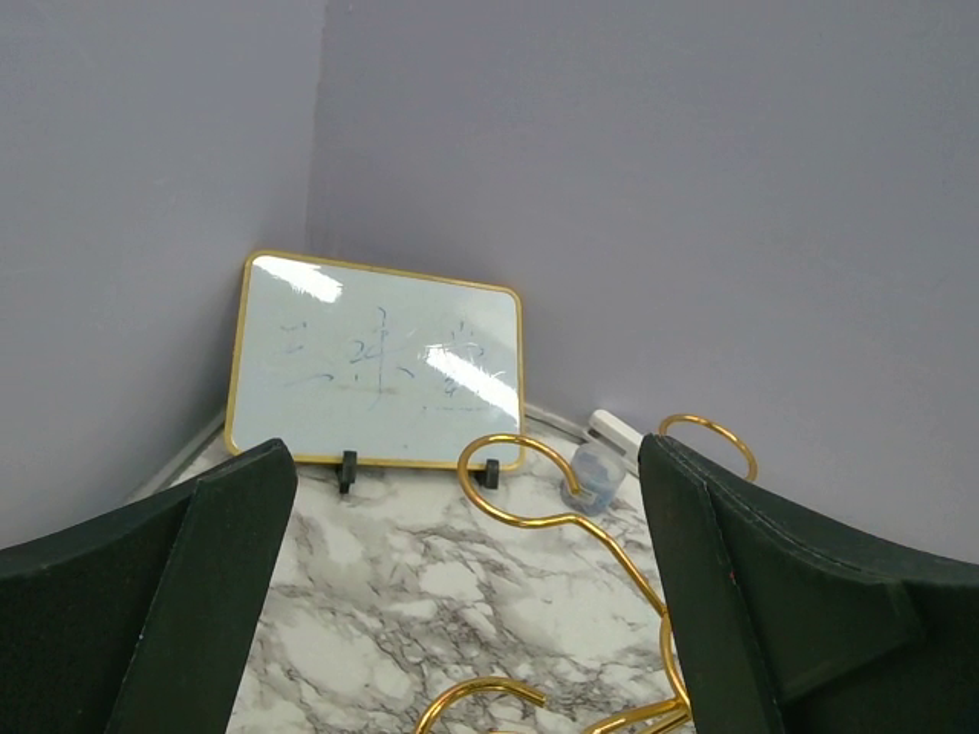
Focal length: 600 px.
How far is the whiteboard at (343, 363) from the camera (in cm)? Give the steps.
Physical size: about 29.7 cm
Opposite edges: (234, 349), (522, 387)
Size in pixels = sqrt((522 - 234)^2 + (387 - 349)^2) = 290 px
Depth = focal length * physical size / size in pixels = 600 * 29.7 / 290 = 61.4 cm
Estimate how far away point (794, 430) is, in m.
0.705
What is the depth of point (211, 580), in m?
0.104
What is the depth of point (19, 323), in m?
0.362
